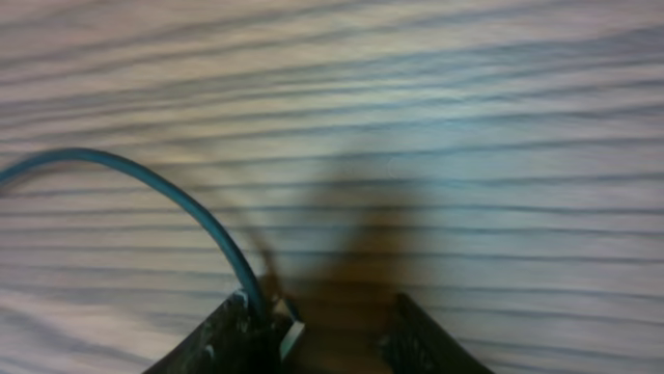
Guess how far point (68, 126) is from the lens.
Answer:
123 millimeters
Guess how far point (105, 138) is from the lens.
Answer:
120 millimeters
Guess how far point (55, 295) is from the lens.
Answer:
115 millimeters
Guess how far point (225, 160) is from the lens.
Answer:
112 millimeters
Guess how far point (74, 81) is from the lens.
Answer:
125 millimeters
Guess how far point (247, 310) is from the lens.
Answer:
81 millimeters
